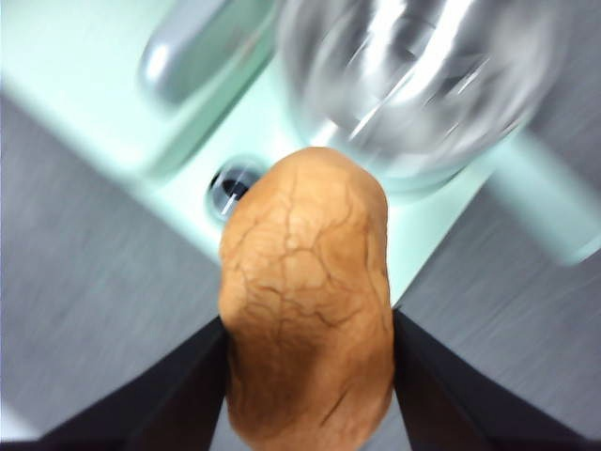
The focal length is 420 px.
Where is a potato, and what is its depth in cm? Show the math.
Position in the image: (306, 347)
Edge pixels: (218, 305), (389, 296)
Size in the image = √((389 − 218)² + (305 − 296)²) = 171 px
Real size ≈ 4.5 cm
Distance = focal length × real size ÷ size in the image = 420 × 4.5 ÷ 171 = 11.1 cm
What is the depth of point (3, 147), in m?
0.376
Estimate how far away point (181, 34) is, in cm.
25.1
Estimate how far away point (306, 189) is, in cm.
11.4
